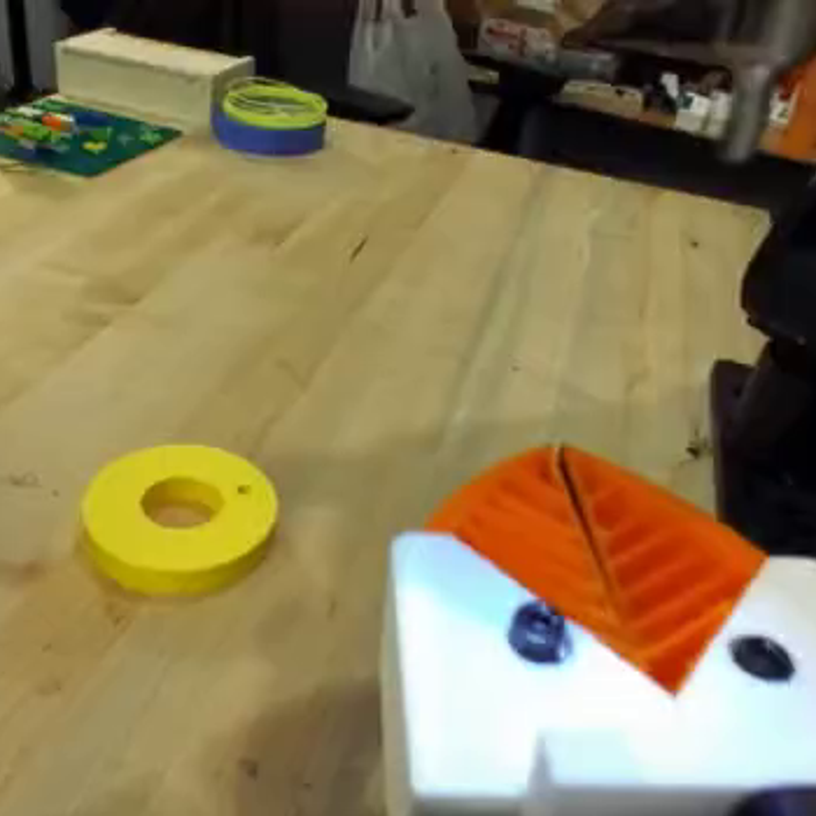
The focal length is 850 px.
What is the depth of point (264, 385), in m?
0.51
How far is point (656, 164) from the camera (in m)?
1.78
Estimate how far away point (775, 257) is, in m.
0.42
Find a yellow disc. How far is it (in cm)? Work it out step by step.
Pixel: (164, 556)
Endpoints: (82, 519), (276, 519)
Size in the image = 276 − 82 = 194 px
Physical size ≈ 8.5 cm
Distance from the camera = focal length × physical size / size in the image = 850 × 8.5 / 194 = 37.2 cm
